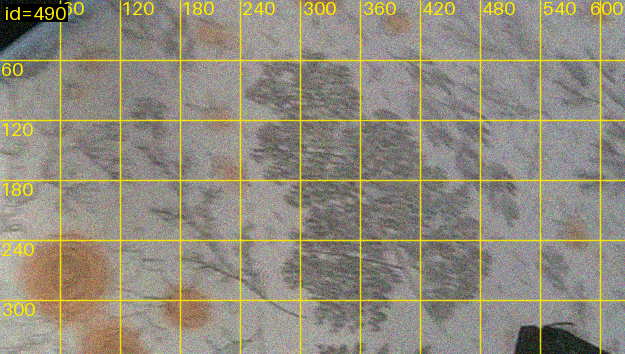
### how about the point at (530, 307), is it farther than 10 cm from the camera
Yes

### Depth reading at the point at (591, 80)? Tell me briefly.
It's about 41.0 cm away.

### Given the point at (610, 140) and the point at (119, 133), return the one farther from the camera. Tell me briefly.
The point at (610, 140), it's more distant.

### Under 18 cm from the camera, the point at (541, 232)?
No

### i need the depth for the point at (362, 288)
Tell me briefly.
Maybe 33.3 cm.

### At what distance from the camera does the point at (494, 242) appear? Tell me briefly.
Depth: 36.2 cm.

